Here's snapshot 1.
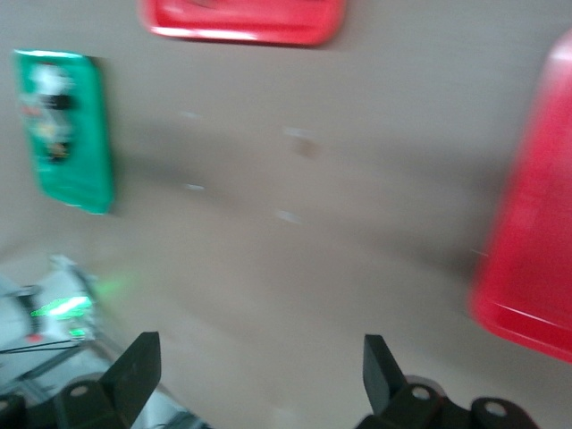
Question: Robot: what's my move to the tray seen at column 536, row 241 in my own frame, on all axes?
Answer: 28.8 centimeters right, 0.6 centimeters up and 21.5 centimeters forward to reach the tray seen at column 536, row 241.

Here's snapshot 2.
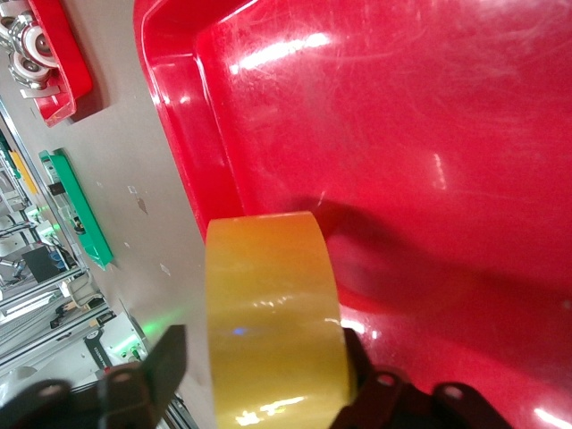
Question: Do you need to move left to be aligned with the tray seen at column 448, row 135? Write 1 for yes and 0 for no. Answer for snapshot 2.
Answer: 0

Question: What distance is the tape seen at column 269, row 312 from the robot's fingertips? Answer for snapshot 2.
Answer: Roughly 4.7 centimeters.

